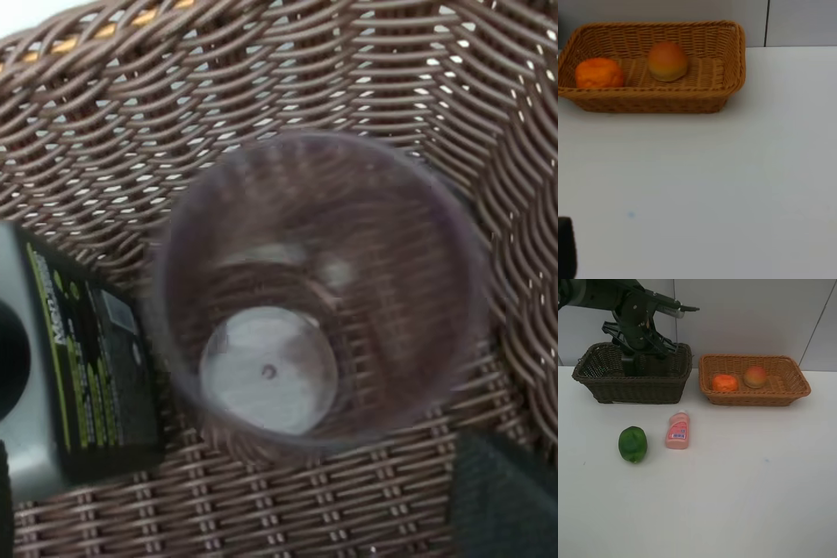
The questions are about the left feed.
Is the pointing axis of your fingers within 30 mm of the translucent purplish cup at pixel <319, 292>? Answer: No
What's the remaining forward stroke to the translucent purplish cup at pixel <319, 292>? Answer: 12.9 cm
